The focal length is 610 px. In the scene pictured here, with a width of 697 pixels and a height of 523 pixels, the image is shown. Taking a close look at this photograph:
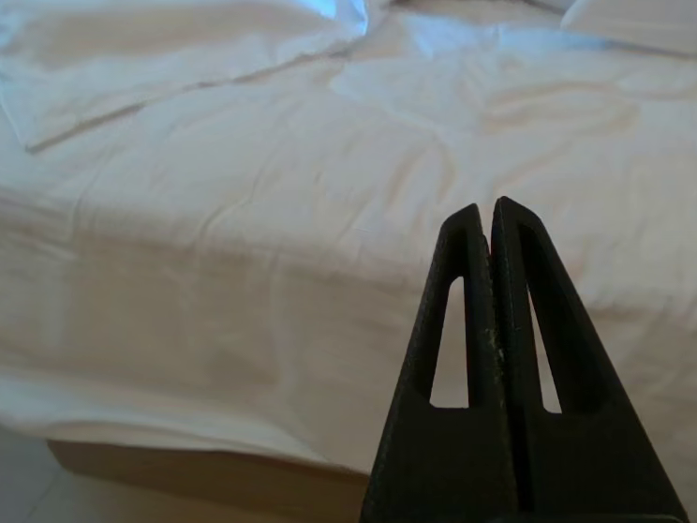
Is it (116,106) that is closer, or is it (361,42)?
(116,106)

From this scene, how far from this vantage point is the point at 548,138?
1.667 feet

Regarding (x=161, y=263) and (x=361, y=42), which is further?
(x=361, y=42)

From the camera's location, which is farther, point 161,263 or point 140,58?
point 140,58

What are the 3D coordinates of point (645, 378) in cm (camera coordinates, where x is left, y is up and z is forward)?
(-21.9, -8.7, 42.7)

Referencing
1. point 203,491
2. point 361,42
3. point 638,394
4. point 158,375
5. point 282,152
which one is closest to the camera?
point 638,394

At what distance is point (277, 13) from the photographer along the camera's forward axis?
66.0 cm

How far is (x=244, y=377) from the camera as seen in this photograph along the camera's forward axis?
554 mm

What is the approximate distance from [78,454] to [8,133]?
1.677 ft

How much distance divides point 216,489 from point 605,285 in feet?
2.089

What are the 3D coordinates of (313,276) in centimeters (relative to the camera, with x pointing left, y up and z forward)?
(2.5, -1.1, 46.7)

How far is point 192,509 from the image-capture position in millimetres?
879

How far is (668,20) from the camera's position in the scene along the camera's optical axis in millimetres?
614

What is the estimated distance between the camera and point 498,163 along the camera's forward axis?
484 millimetres

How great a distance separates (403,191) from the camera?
471 millimetres

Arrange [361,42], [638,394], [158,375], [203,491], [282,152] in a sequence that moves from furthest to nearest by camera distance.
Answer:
[203,491] → [361,42] → [158,375] → [282,152] → [638,394]

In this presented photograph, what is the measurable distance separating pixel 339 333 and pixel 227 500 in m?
0.496

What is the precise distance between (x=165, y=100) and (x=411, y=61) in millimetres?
248

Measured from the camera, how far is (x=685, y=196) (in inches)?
17.42

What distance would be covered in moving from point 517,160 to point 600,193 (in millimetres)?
73

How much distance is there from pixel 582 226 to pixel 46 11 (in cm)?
51.6

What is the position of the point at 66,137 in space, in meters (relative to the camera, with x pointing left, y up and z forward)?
(0.230, 0.103, 0.537)

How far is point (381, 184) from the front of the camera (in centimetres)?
47.6
